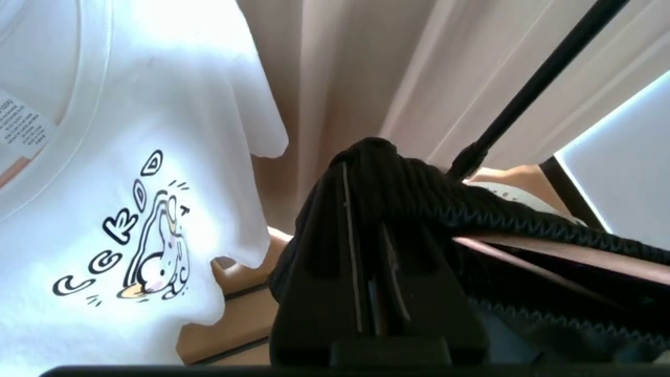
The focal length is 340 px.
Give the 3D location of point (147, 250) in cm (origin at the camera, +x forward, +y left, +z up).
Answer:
(37.6, 20.4, -6.9)

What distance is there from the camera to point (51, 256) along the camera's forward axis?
0.269 m

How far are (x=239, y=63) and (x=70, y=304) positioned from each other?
29.8 cm

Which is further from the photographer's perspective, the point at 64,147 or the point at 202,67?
the point at 202,67

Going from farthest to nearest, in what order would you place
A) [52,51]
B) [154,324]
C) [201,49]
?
[154,324], [201,49], [52,51]

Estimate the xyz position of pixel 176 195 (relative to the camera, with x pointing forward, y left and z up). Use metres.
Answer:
(0.462, 0.210, -0.009)

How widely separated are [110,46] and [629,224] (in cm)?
121.0

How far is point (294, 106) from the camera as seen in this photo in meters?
0.607

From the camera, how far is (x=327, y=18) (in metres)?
0.487

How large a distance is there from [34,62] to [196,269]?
0.436 m

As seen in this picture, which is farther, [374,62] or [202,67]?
[374,62]

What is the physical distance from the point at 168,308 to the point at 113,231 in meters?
0.233

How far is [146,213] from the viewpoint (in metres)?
0.359

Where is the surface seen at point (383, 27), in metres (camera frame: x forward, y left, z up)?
(0.535, -0.084, 0.255)

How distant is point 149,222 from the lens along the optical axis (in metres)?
0.371

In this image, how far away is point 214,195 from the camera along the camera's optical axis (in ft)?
1.685

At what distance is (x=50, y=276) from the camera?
0.284m

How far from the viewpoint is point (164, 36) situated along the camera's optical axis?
10.53 inches

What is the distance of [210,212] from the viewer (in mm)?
553

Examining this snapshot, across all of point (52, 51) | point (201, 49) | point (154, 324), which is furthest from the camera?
point (154, 324)

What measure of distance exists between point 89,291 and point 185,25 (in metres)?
0.277

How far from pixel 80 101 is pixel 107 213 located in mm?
113

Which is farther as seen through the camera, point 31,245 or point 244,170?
point 244,170
